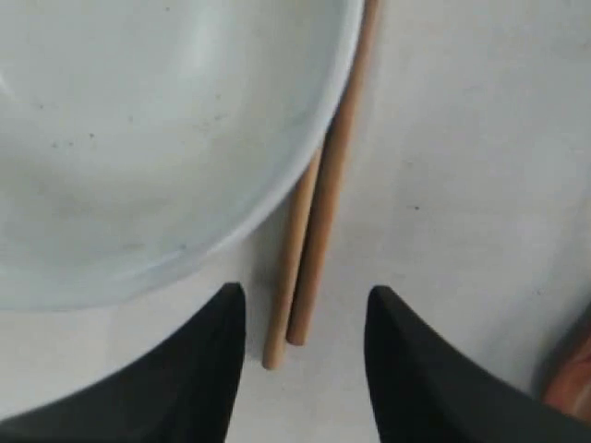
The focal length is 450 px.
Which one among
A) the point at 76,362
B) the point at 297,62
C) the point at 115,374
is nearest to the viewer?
the point at 115,374

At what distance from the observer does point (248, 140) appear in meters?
0.138

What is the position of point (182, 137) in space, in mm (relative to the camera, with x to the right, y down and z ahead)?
(-33, -20, 136)

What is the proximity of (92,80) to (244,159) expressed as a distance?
0.048 metres

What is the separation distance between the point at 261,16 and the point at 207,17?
1.5 cm

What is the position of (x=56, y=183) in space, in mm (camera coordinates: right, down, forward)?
(-66, -6, 127)

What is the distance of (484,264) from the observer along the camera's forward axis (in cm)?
14.2

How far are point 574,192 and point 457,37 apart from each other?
58 millimetres

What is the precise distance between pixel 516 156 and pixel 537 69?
25 mm

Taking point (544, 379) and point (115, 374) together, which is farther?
point (544, 379)

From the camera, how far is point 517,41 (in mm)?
131

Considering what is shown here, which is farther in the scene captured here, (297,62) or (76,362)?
(76,362)

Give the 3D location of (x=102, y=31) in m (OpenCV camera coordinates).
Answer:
(-0.054, -0.048, 0.129)

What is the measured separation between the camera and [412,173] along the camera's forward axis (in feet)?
0.455

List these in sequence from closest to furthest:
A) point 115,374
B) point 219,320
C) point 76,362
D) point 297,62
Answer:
point 115,374
point 219,320
point 297,62
point 76,362

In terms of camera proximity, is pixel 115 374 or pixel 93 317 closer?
pixel 115 374

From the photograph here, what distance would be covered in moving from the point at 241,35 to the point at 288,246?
0.064 m

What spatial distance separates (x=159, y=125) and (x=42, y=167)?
0.034 meters

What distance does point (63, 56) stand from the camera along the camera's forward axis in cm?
13.1

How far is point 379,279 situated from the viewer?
14.5cm

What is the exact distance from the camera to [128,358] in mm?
153

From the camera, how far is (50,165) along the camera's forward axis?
13.0cm

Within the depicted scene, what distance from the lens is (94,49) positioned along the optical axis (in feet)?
0.427
